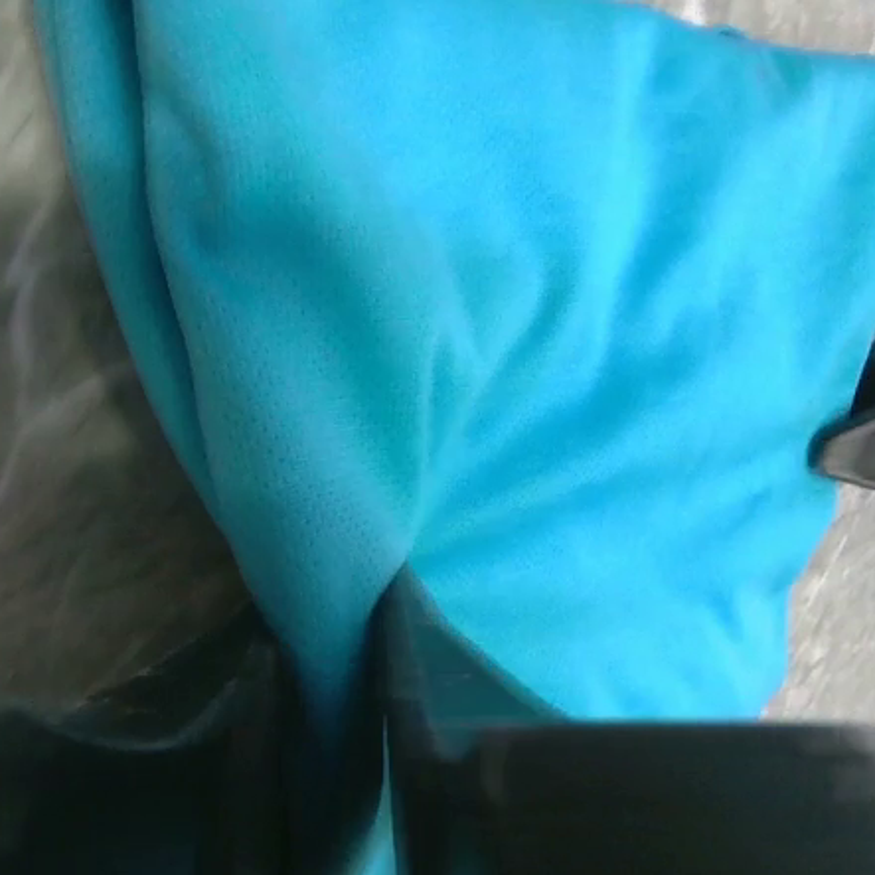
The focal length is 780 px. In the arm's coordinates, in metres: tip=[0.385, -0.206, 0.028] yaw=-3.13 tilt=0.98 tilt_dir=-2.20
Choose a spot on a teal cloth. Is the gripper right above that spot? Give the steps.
Teal cloth: pixel (496, 291)
Where the gripper would land: (305, 556)
Offset right in the picture ≈ 0.030 m
Offset up in the picture ≈ 0.055 m
Picture right, in the arm's axes = (cos(yaw), sin(yaw)) = (cos(-3.13), sin(-3.13)) = (-1.000, -0.012)
Picture up, in the arm's axes = (-sin(yaw), cos(yaw)) = (0.012, -1.000)
Move = offset right × picture right + offset up × picture up = 0.030 × (-1.000, -0.012) + 0.055 × (0.012, -1.000) = (-0.029, -0.055) m
Target = tip + move = (0.385, -0.206) + (-0.029, -0.055) = (0.356, -0.261) m
Length of the move = √((-0.029)² + (-0.055)²) = 0.062 m
Lined up (within 0.02 m)? 0.062 ≥ 0.02, so no
